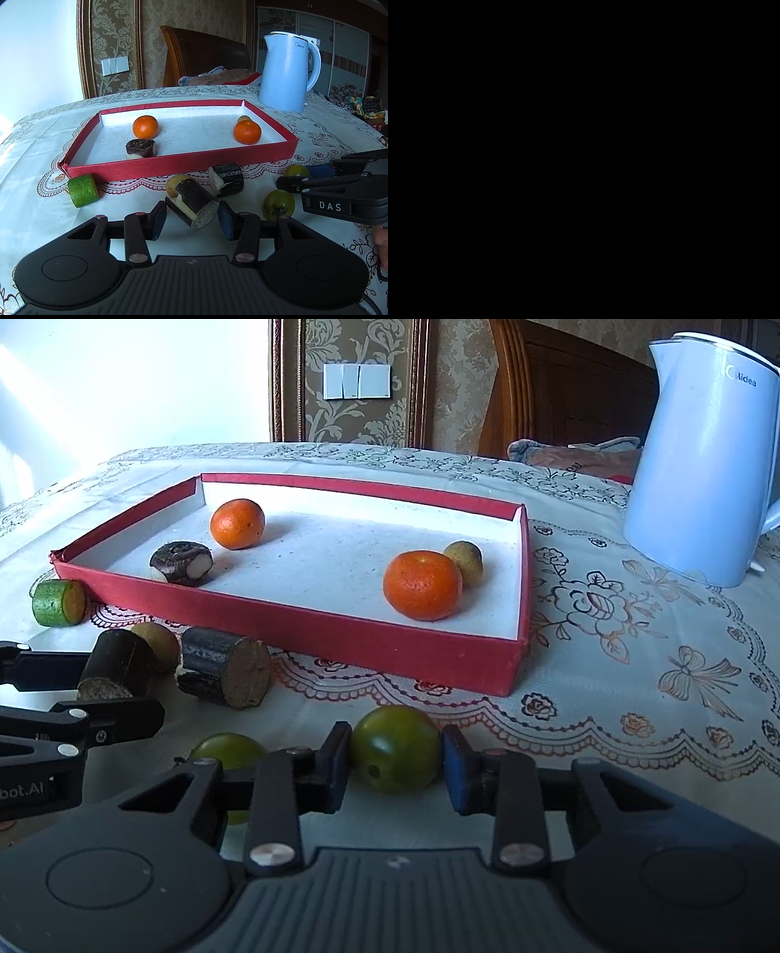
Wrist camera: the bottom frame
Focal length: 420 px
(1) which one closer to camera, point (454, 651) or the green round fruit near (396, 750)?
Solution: green round fruit near (396, 750)
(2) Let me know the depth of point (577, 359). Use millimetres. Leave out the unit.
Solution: 1097
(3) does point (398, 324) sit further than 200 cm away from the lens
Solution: nope
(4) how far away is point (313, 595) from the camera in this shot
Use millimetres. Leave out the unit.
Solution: 260
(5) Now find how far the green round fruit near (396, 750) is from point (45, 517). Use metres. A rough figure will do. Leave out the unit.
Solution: 0.57
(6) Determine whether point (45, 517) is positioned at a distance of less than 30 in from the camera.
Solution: yep
